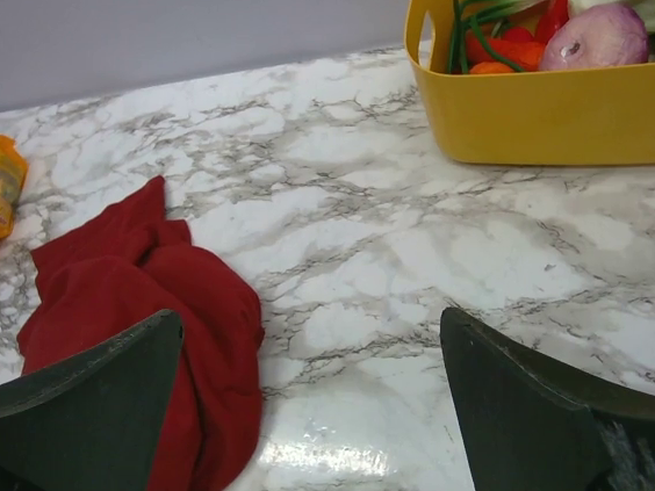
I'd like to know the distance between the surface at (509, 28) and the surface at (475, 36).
6.1 centimeters
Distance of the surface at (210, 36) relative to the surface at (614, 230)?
52.9 centimeters
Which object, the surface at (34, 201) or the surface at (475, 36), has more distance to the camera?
The surface at (34, 201)
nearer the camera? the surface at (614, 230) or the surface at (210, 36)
The surface at (614, 230)
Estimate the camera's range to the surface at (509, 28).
47.4 centimeters
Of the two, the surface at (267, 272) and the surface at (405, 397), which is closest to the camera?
The surface at (405, 397)
